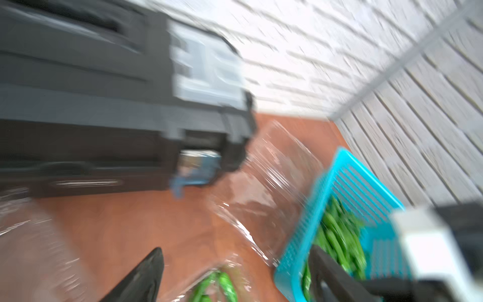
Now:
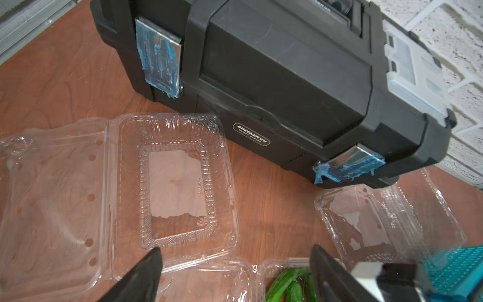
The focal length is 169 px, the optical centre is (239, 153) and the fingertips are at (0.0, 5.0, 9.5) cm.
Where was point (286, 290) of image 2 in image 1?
out of view
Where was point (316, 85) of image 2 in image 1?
[86, 123]
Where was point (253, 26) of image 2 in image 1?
out of view
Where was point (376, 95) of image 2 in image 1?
[160, 109]
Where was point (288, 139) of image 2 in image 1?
[119, 175]
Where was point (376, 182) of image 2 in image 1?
[229, 169]
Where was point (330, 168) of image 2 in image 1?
[184, 177]
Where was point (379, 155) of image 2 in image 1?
[210, 152]
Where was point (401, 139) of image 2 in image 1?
[212, 133]
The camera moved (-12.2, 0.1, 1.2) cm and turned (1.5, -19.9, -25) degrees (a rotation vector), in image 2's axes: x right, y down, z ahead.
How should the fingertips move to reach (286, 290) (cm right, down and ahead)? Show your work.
Match in image 1: out of view, so can't triangulate
Depth ≈ 24.2 cm
Right of the camera ≈ 6.8 cm
Down from the camera ≈ 18.5 cm
From the fingertips = (right, down, depth) - fingertips = (6.8, 18.5, 24.2) - (0.0, 5.0, 9.5) = (6.8, 13.5, 14.7) cm
Between the fingers? no
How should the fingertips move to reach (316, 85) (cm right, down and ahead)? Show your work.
Match in image 1: (86, 123)
Lens distortion: small
With the camera's turn undone = (86, 123) rotated by (-1.5, 19.9, 25) degrees = (188, 94)
Shift in x = 188 - 316 = -128 px
Pixels from centre = 188 - 239 = -51 px
Depth = (focal length · move right - pixels from centre · move ahead) / shift = (169 · (-12.2) - (-51) · 1.2) / (-128) = (-2061.8 - (-61.2)) / (-128) = -2000.6 / (-128) = 15.6 cm
Right of the camera ≈ 7.1 cm
Down from the camera ≈ -5.9 cm
From the fingertips = (right, down, depth) - fingertips = (7.1, -5.9, 15.6) - (0.0, 5.0, 9.5) = (7.1, -10.9, 6.1) cm
Between the fingers? no
